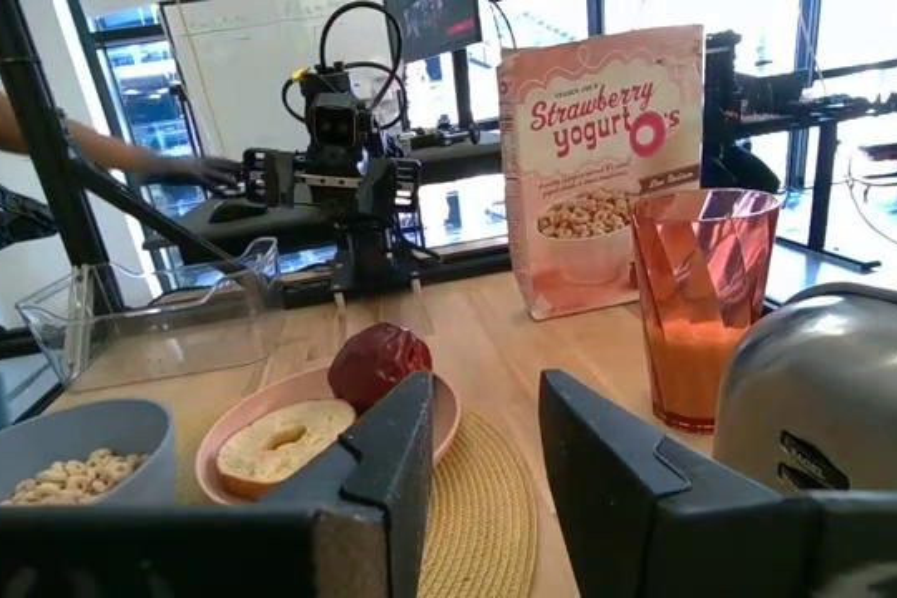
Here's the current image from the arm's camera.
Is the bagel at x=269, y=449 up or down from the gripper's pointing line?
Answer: Go down.
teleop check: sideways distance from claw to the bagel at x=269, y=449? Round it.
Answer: Probably 14 cm to the left.
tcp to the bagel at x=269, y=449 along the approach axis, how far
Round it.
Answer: Roughly 24 cm ahead of the tips.
